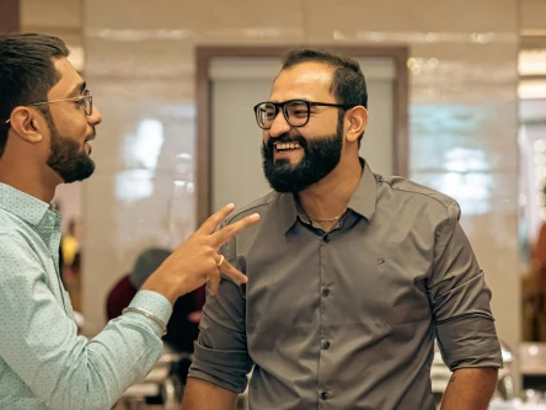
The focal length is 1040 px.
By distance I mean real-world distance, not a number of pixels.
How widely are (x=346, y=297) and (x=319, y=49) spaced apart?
53 cm

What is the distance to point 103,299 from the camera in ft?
20.5

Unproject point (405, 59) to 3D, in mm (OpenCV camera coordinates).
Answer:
(800, -878, 6256)

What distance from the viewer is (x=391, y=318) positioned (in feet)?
6.79

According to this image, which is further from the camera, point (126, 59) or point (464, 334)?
point (126, 59)

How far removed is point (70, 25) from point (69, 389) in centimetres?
492

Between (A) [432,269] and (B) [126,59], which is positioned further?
(B) [126,59]

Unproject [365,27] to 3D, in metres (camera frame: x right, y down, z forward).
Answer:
(0.56, -1.06, 6.23)

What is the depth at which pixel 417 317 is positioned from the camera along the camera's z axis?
209cm

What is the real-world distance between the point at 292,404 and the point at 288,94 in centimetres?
63

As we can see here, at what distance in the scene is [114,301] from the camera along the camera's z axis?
475 cm

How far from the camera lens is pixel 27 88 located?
1856mm

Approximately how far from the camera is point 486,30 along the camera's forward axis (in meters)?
6.24

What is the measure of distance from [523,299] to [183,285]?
6.45 meters

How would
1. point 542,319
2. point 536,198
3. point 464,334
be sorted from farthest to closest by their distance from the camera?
point 536,198, point 542,319, point 464,334

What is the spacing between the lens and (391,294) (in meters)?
2.07

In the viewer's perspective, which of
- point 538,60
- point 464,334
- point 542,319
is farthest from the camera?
point 542,319

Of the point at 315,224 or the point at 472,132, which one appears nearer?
the point at 315,224

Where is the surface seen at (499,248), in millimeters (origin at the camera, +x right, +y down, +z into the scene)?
(1384, 262, 6245)

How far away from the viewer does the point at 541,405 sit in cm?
401

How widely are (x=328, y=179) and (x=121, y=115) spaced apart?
429cm

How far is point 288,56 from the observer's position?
223 centimetres

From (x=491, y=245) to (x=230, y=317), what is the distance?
429 cm
